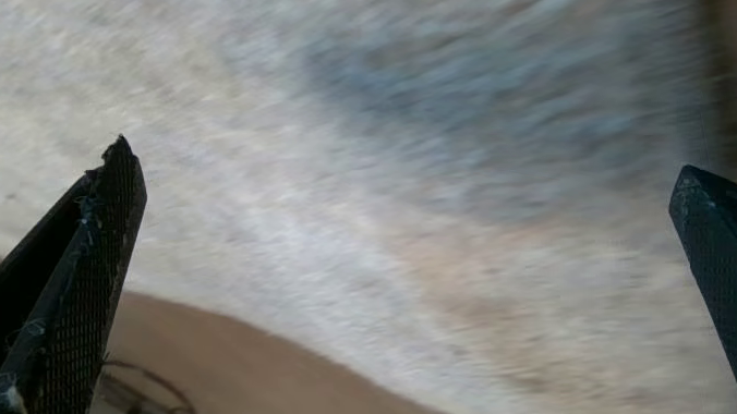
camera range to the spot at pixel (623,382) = 24.6 cm.
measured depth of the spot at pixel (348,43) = 14.9 cm.
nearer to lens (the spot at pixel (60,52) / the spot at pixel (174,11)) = The spot at pixel (174,11).
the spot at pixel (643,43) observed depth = 12.8 cm.
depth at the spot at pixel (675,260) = 17.5 cm.
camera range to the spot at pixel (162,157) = 24.0 cm.
